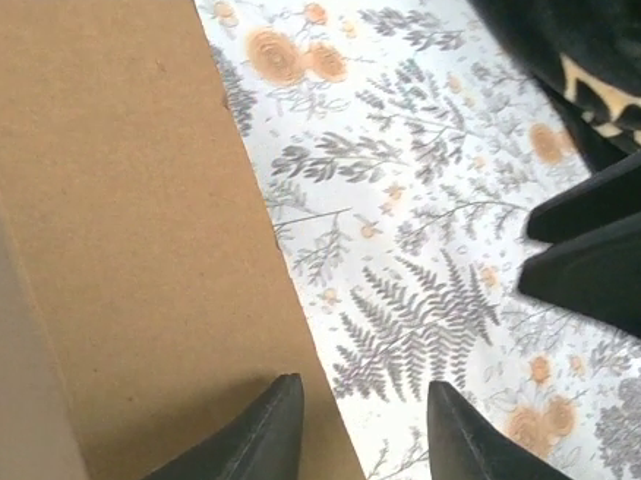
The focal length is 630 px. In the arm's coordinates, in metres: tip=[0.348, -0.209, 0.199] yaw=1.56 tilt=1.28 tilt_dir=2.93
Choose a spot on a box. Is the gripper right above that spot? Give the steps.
Box: pixel (119, 312)
Going straight down, the gripper lands at: (331, 402)
Offset right in the picture: about -0.054 m
Offset up in the picture: about 0.013 m
Picture right, in the arm's axes = (cos(yaw), sin(yaw)) = (cos(1.56), sin(1.56)) = (0.011, 1.000)
Picture up, in the arm's axes = (-sin(yaw), cos(yaw)) = (-1.000, 0.011)
Move = offset right * picture right + offset up * picture up = -0.054 * (0.011, 1.000) + 0.013 * (-1.000, 0.011) = (-0.014, -0.054) m
Target = tip + move = (0.348, -0.209) + (-0.014, -0.054) = (0.334, -0.263) m
Distance to move = sqrt((-0.014)^2 + (-0.054)^2) = 0.056 m
Lined up (within 0.02 m)? 0.056 >= 0.02, so no
